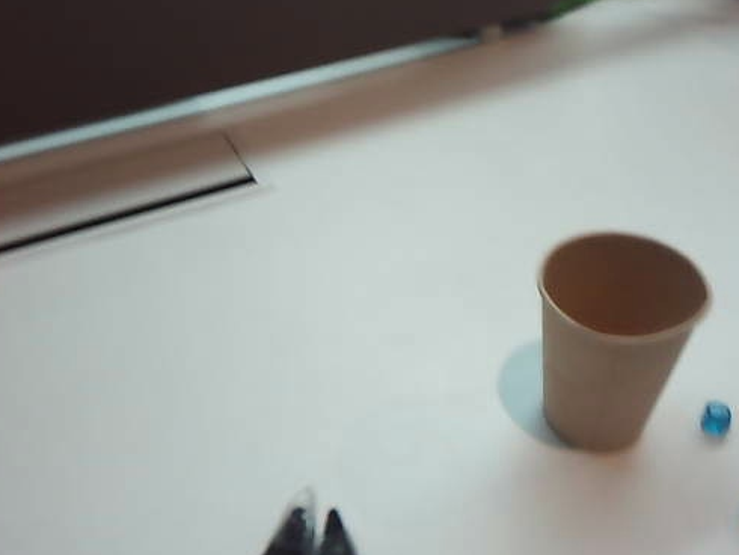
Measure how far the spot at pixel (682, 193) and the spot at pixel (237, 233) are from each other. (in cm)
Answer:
In the real scene, the spot at pixel (682, 193) and the spot at pixel (237, 233) are separated by 33.5 cm, point to point.
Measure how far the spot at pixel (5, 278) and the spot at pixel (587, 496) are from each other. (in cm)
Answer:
In the real scene, the spot at pixel (5, 278) and the spot at pixel (587, 496) are separated by 40.1 cm, point to point.
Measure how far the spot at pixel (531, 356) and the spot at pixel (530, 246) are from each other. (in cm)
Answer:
In the real scene, the spot at pixel (531, 356) and the spot at pixel (530, 246) are separated by 10.4 cm, point to point.
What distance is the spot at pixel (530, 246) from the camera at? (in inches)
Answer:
The spot at pixel (530, 246) has a depth from the camera of 18.8 in.
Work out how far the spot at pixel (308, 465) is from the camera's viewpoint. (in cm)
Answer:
Measured from the camera, the spot at pixel (308, 465) is 35.5 cm away.
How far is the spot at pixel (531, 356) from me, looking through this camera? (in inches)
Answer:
Measured from the camera, the spot at pixel (531, 356) is 15.8 in away.
